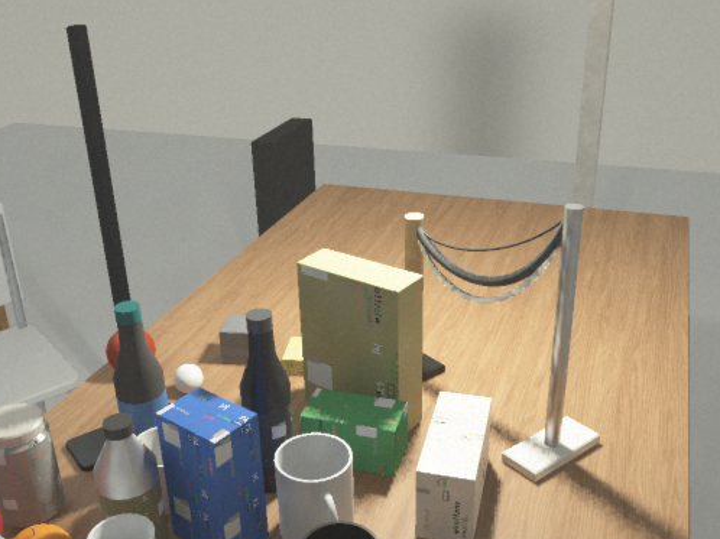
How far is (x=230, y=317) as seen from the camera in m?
1.27

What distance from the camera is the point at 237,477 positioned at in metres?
0.83

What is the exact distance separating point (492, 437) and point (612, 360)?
28.1cm

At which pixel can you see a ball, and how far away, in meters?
(188, 377), 1.153 meters

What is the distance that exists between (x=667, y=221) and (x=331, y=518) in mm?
1200

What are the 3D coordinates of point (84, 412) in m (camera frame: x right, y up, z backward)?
(-0.394, -0.205, -1.136)

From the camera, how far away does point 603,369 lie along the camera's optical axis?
3.985 ft

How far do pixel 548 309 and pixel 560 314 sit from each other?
0.46 m

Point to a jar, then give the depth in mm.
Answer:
(22,464), 885 mm

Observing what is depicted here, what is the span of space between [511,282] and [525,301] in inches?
17.12

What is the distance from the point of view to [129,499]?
80.7 cm

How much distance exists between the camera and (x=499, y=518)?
929 millimetres

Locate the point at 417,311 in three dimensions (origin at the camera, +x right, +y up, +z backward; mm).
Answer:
(72, -53, -1022)

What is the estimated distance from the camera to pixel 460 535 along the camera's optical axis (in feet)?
2.91

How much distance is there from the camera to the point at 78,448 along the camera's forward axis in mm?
1046

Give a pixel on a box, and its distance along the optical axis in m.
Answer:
(214, 474), 0.810 m

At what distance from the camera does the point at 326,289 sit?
1.04 metres
